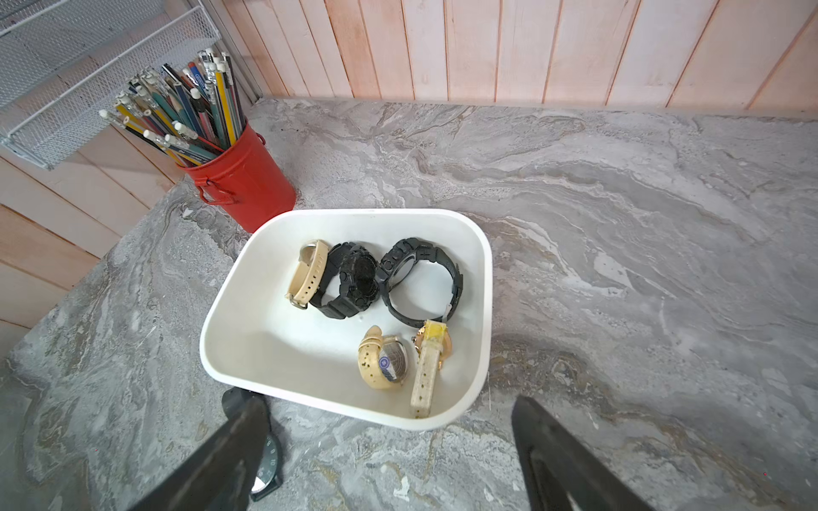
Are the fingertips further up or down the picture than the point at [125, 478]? up
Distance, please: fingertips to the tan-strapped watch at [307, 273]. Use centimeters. 23.2
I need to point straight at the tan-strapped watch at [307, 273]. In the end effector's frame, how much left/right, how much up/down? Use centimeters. 9.3 left / 6.8 down
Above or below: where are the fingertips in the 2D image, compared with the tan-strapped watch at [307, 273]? below
